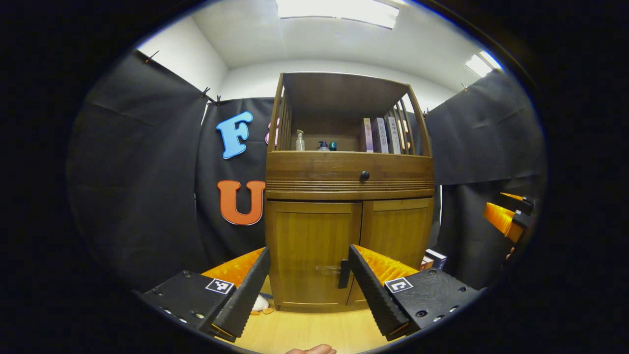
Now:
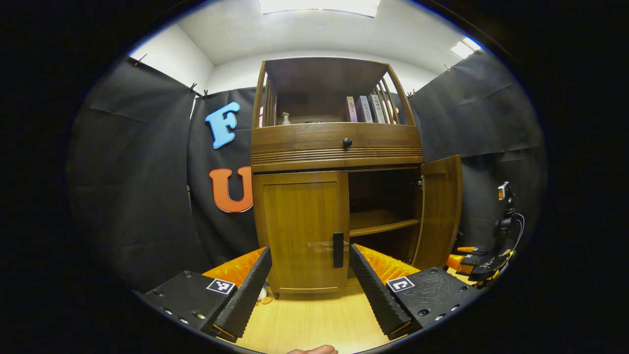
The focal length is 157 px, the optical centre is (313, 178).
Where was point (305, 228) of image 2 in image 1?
[315, 254]
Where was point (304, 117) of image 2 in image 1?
[319, 136]
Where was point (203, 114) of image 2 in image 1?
[214, 121]
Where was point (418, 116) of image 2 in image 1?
[431, 137]
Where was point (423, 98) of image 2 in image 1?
[436, 118]
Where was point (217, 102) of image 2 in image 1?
[229, 110]
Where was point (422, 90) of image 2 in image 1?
[436, 110]
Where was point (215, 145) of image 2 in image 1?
[225, 156]
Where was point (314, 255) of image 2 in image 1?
[320, 276]
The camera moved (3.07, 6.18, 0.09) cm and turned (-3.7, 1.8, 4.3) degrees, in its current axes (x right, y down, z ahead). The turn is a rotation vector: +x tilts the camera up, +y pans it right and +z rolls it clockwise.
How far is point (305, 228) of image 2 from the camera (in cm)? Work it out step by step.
In image 1: (315, 254)
Lens distortion: too large to triangulate
Estimated depth ≈ 42.0 cm
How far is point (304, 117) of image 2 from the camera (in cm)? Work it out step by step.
In image 1: (319, 136)
Lens distortion: too large to triangulate
Estimated depth ≈ 80.4 cm
